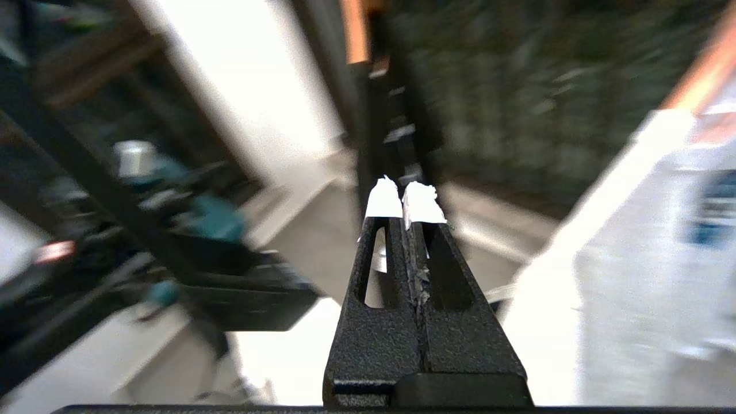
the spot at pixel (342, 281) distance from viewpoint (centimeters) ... 170.8
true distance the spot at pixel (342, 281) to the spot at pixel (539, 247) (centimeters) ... 86.0
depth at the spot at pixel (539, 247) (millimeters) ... 1241
